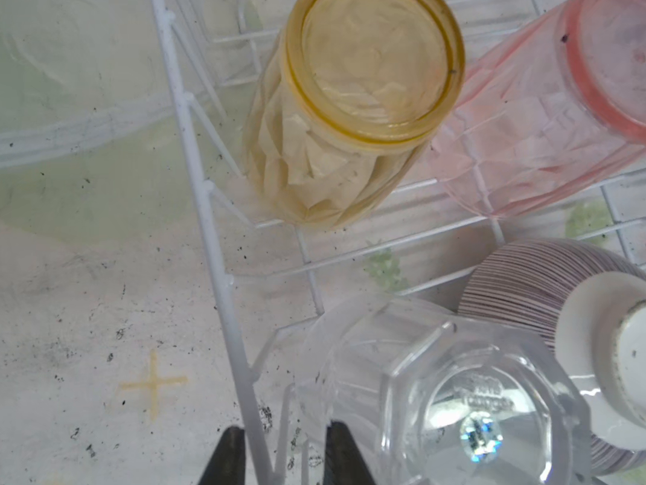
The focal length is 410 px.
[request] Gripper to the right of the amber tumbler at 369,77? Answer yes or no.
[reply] no
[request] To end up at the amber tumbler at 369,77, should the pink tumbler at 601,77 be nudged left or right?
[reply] left
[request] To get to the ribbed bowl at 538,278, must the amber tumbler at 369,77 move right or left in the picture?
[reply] right
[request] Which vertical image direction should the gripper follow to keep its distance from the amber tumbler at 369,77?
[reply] down
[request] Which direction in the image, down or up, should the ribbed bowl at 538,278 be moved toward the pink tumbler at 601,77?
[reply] up
